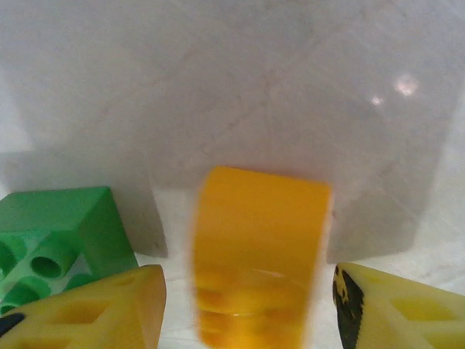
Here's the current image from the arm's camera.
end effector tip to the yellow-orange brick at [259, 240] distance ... 28 millimetres
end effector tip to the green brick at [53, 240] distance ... 54 millimetres
